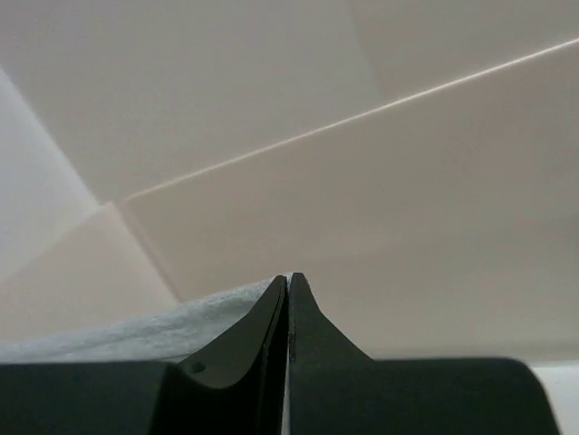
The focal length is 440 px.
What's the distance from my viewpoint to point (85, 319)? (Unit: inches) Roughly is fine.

It's about 36 in away.

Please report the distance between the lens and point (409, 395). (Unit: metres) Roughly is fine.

I'd estimate 0.03 m.

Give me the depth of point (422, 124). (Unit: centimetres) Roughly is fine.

Estimated at 65 cm.

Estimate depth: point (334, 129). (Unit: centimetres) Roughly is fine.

71 cm or so.

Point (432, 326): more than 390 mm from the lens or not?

yes

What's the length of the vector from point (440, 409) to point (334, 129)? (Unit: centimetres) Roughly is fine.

70 cm

